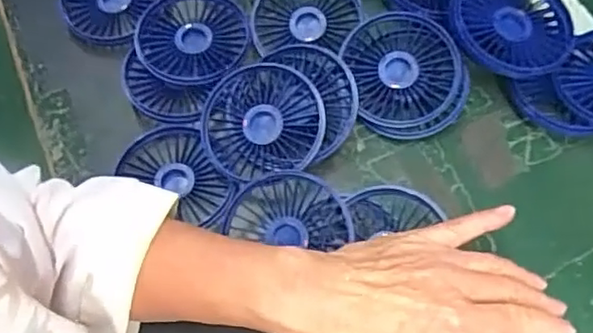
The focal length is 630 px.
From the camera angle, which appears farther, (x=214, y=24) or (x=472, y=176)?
(x=214, y=24)

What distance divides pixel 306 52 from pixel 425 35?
9.1 centimetres

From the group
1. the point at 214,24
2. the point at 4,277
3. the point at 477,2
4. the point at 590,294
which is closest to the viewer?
the point at 4,277

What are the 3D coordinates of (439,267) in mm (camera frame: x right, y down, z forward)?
(82, 58, 364)

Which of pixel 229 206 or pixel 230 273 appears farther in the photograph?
pixel 229 206

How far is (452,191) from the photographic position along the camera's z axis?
45.1cm

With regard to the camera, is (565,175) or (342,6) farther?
(342,6)

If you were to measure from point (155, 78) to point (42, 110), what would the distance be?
0.10 metres

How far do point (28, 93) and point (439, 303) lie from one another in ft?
1.18

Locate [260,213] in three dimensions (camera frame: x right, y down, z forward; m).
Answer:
(-0.026, 0.034, 0.452)

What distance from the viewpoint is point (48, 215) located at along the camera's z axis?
0.37 meters

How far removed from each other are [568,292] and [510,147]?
10.8cm

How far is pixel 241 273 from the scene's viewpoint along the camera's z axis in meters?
0.36

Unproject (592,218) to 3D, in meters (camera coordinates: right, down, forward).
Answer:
(0.202, 0.035, 0.433)

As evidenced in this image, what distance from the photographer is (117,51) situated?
0.52m

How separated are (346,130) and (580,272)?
0.18m

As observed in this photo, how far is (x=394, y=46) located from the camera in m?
0.48

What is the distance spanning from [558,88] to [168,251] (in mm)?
291

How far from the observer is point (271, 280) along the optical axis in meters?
0.35

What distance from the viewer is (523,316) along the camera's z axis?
0.37m

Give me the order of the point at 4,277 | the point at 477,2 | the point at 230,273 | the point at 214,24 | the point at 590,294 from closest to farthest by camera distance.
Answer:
the point at 4,277 < the point at 230,273 < the point at 590,294 < the point at 477,2 < the point at 214,24

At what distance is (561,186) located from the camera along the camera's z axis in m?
0.45

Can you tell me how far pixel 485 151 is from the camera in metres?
0.46
